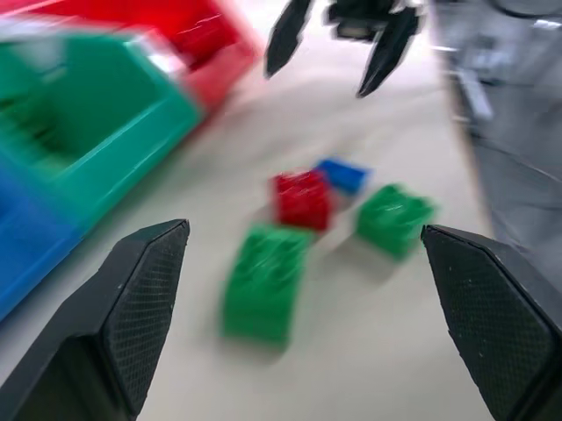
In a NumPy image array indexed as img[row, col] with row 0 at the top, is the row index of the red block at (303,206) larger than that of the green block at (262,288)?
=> No
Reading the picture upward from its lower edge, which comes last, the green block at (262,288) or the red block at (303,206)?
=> The red block
